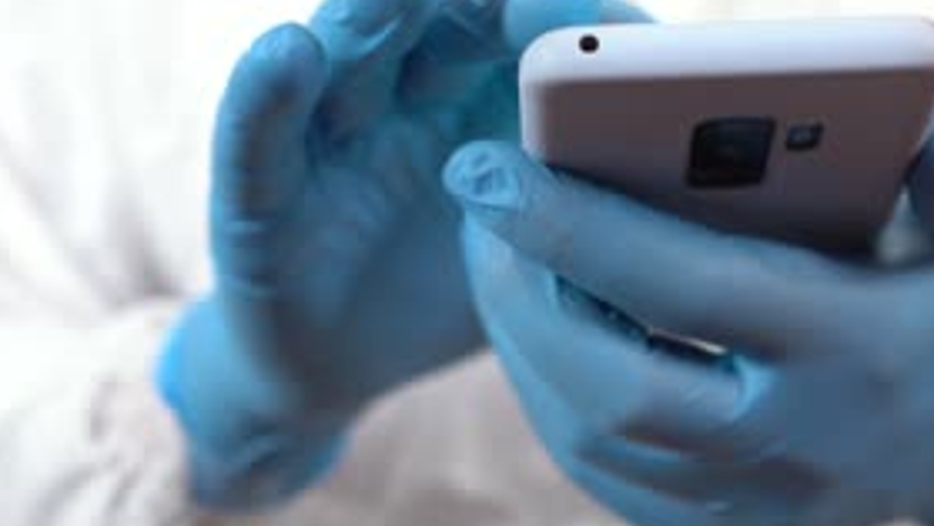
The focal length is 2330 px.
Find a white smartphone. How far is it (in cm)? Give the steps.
Location: (744, 118)
Endpoints: (523, 108), (928, 125)
Size in the image = √((928 − 523)² + (125 − 108)²) = 405 px
Actual size ≈ 6.9 cm
Depth = focal length × actual size ÷ size in the image = 2330 × 6.9 ÷ 405 = 39.7 cm
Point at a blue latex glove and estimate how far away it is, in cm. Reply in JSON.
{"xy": [801, 360], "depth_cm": 44.0}
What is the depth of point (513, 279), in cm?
43.7
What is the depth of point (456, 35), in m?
0.44
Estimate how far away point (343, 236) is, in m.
0.47
